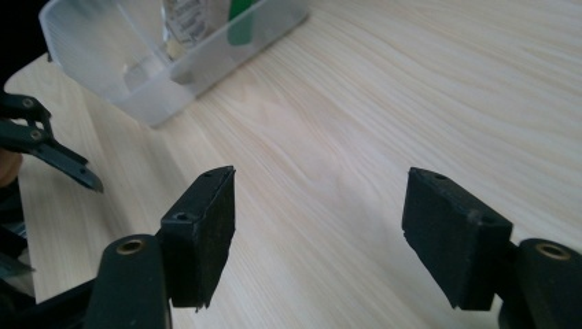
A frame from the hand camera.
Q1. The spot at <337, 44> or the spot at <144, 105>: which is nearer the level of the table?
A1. the spot at <337, 44>

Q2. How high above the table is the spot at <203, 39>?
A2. 4.9 centimeters

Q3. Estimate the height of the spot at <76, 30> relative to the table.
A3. 6.8 centimeters

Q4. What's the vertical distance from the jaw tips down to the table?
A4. 9.8 centimeters

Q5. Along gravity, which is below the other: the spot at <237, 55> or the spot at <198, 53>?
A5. the spot at <237, 55>

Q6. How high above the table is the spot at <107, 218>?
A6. 0.0 centimeters

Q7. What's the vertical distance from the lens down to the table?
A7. 19.8 centimeters

